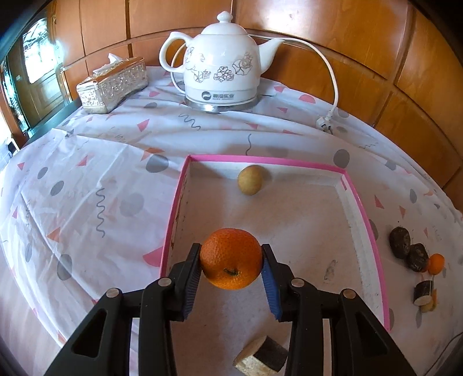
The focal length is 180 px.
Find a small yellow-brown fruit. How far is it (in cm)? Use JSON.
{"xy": [249, 179], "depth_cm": 17.3}
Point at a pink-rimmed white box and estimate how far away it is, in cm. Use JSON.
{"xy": [359, 202], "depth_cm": 15.8}
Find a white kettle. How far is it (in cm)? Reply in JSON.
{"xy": [221, 62], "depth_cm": 22.0}
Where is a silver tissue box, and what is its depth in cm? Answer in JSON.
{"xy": [113, 85], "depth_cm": 28.0}
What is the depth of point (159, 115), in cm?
27.1
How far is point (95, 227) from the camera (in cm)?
15.4
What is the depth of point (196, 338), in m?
0.106
